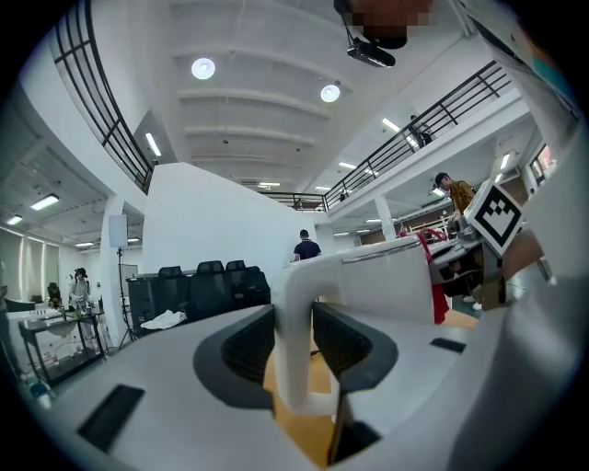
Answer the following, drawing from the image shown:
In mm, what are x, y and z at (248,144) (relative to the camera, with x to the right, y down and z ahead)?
(-2104, -4145, 5606)

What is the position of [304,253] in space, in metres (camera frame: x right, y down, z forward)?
(0.196, 0.390, 2.852)

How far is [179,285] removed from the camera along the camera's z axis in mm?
1566

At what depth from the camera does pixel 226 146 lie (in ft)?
17.62

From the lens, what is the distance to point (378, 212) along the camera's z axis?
377.7cm

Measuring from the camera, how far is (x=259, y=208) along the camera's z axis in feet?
10.86

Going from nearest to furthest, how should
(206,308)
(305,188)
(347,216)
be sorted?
1. (206,308)
2. (347,216)
3. (305,188)

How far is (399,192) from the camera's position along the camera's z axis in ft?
11.77

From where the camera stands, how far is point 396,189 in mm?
3363

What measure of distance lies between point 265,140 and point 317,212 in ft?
13.55

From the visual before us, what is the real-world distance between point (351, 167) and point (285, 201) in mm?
4297

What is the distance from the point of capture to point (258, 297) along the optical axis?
216.0 centimetres

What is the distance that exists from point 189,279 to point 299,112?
6.41 m

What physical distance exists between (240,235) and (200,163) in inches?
226.40

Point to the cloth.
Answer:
(439, 306)

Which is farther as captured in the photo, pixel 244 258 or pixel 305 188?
pixel 305 188

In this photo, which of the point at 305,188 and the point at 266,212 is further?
the point at 305,188

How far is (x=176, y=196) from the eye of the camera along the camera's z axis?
2.49m
